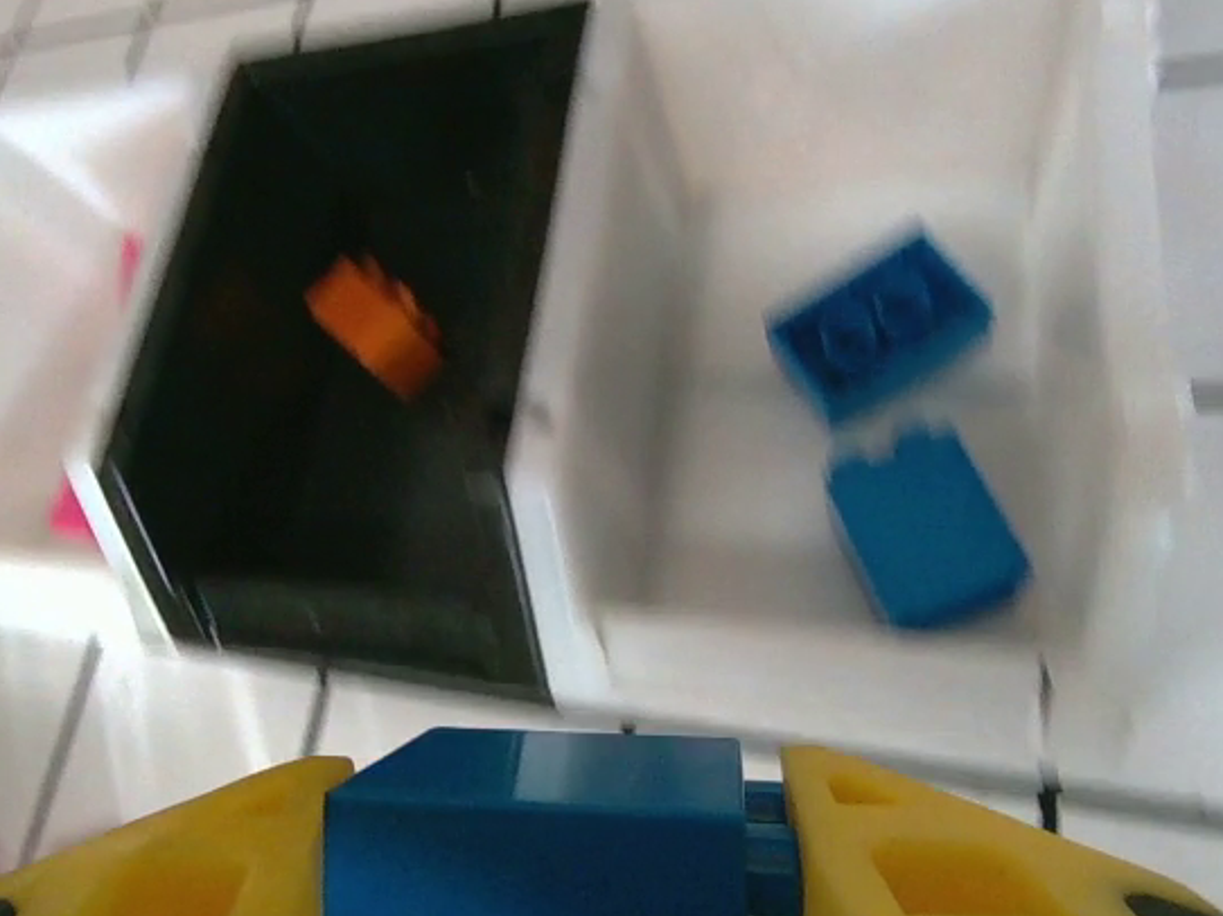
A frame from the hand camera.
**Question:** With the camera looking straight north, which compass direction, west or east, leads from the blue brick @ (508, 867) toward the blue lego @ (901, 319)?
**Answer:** East.

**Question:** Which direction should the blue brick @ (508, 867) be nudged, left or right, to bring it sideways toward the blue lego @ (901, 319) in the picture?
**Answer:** Right.

